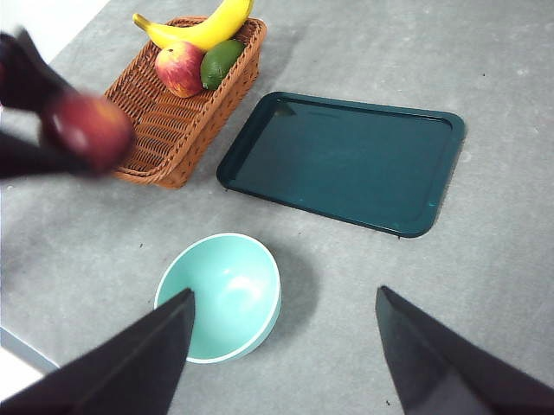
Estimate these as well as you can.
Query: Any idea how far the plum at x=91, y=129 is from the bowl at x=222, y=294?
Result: 22.0 cm
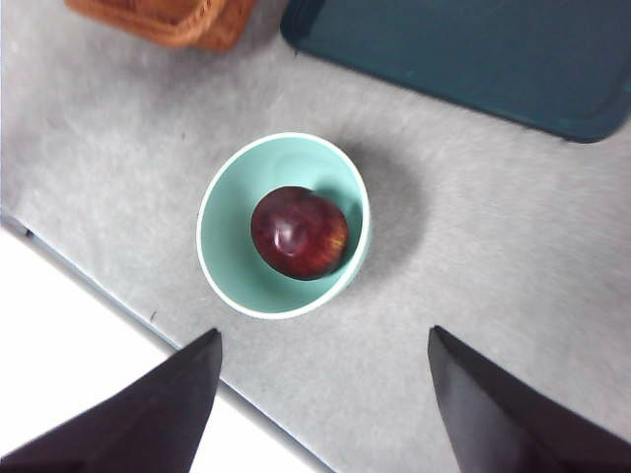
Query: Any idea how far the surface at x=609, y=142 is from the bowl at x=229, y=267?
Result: 25.2 cm
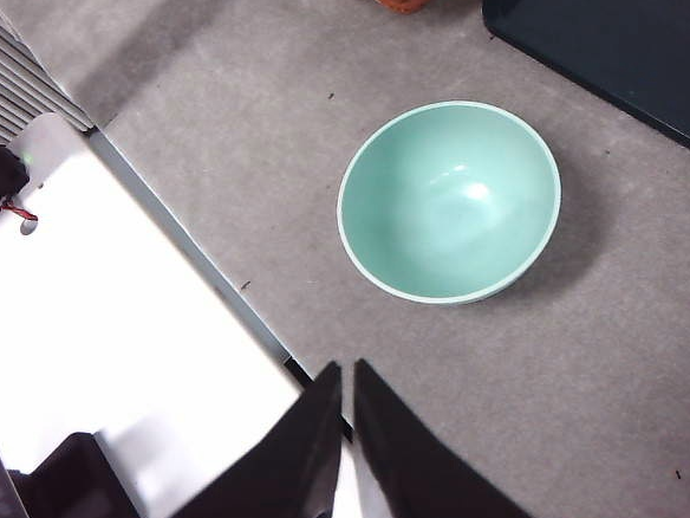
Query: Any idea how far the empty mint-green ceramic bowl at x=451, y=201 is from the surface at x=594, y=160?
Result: 8.8 cm
